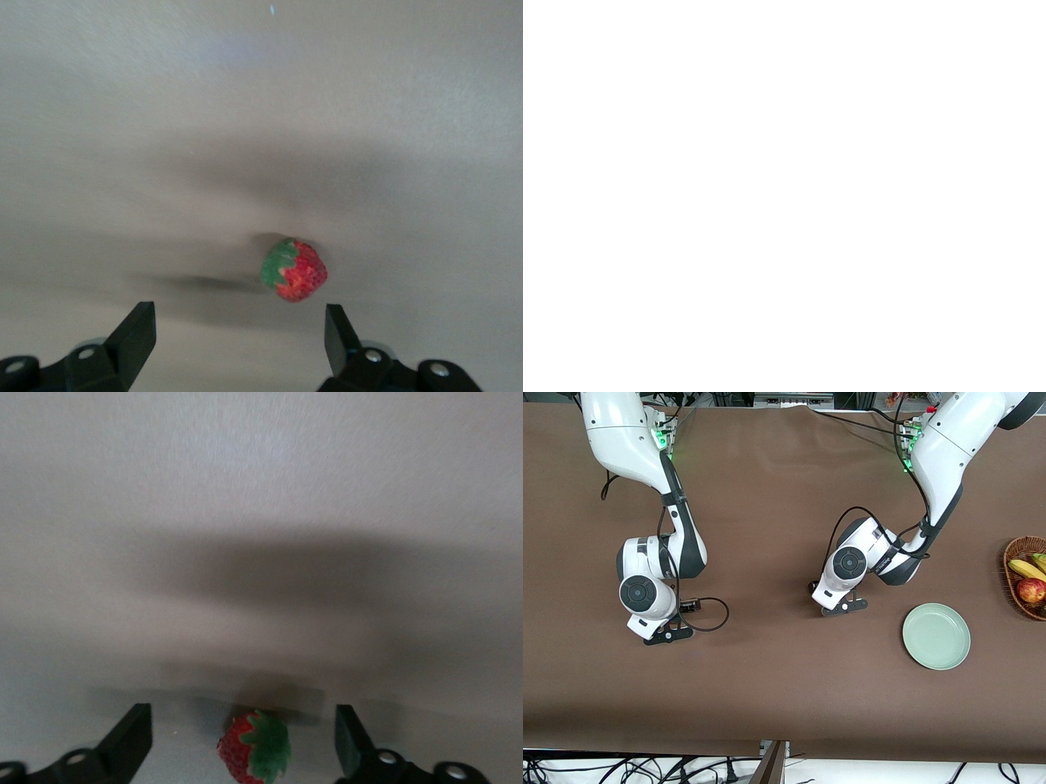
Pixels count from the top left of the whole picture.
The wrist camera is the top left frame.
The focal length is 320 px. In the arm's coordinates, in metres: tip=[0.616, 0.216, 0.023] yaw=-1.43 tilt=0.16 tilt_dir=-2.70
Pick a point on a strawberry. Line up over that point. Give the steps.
Strawberry: pixel (294, 271)
Going straight down, the gripper lands at: (243, 284)
Offset right in the image ≈ 0.027 m
Offset up in the image ≈ 0.022 m
Image right, in the arm's axes = (cos(yaw), sin(yaw)) = (cos(-1.43), sin(-1.43)) = (0.140, -0.990)
Image up, in the arm's axes = (-sin(yaw), cos(yaw)) = (0.990, 0.140)
Move = offset right × image right + offset up × image up = 0.027 × (0.140, -0.990) + 0.022 × (0.990, 0.140) = (0.026, -0.024) m
New position = tip + move = (0.616, 0.216) + (0.026, -0.024) = (0.642, 0.192) m
Distance to move = √(0.026² + (-0.024)²) = 0.035 m
Already lined up (within 0.02 m)? 0.035 ≥ 0.02, so no
